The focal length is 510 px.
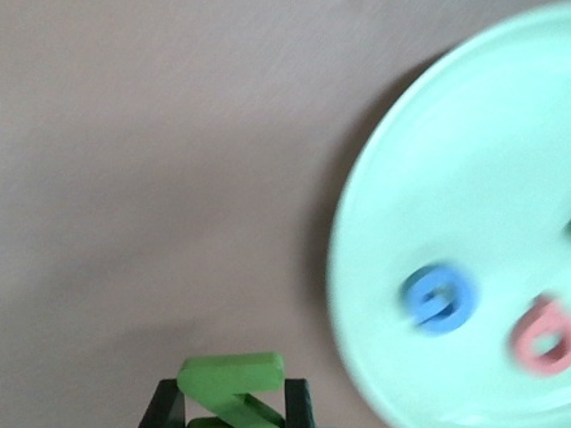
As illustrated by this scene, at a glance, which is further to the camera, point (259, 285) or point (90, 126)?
point (259, 285)

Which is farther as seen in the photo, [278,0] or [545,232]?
[545,232]

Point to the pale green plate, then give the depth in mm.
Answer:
[497, 142], 219 mm

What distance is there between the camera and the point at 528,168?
0.224 meters

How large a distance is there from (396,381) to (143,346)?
0.378 ft

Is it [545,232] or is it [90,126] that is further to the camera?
[545,232]

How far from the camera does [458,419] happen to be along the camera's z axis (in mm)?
235

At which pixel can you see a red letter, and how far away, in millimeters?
(549,338), 241 millimeters

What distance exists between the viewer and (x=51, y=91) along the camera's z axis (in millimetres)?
201

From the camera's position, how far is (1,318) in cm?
21.8

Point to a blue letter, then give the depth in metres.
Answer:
(438, 299), 0.225 metres

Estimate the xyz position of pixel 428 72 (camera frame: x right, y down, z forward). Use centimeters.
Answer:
(5.3, -5.3, 19.1)

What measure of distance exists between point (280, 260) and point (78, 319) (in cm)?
9.4

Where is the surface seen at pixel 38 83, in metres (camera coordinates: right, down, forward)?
(-0.100, -0.053, 0.200)

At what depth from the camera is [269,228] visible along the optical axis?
221mm

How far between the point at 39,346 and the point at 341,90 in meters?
0.175

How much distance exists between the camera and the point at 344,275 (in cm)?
20.8

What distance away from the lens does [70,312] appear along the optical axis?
8.67 inches

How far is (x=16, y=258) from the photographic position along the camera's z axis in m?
0.213

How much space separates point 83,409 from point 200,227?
0.342ft
